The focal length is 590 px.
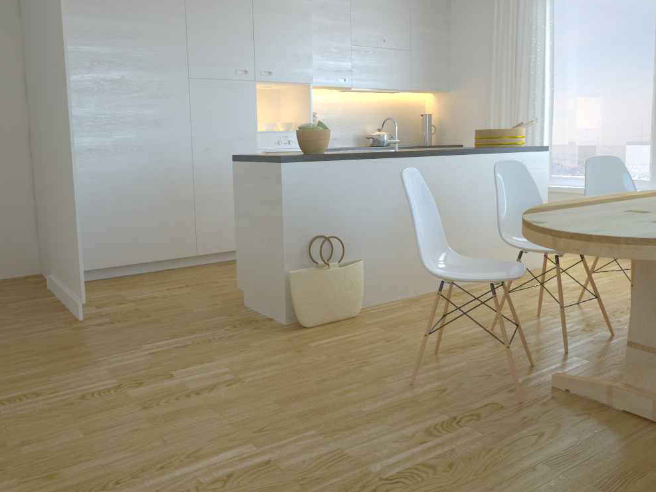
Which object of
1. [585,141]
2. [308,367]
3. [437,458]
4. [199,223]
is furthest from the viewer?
[585,141]

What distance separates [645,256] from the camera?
5.66 ft

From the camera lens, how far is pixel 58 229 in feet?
12.7

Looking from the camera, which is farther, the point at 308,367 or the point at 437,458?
the point at 308,367

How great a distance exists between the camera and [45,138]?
13.0 feet

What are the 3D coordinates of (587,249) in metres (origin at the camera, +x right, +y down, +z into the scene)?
(0.79, 0.01, 1.81)

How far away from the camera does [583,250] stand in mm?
1815

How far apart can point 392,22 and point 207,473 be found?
5223mm

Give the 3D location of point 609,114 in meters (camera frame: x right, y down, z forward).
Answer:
(2.53, -1.18, 5.23)

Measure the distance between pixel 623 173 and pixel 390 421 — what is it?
2397 mm

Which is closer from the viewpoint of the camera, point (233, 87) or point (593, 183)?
point (593, 183)

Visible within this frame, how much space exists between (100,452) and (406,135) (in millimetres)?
5477

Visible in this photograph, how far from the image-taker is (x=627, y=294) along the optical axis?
384cm

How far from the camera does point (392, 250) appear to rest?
12.2 feet

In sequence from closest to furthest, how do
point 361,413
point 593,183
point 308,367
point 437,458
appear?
point 437,458 → point 361,413 → point 308,367 → point 593,183

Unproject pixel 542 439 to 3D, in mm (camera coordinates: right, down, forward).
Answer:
(727, 656, 2048)

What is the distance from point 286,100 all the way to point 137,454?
426 centimetres

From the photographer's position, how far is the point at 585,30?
209 inches

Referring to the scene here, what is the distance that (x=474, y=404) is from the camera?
2320mm

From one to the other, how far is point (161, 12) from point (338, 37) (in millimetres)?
1851

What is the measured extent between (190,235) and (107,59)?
1.50 metres

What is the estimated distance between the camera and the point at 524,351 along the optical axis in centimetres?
287

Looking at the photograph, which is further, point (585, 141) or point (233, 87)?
point (585, 141)
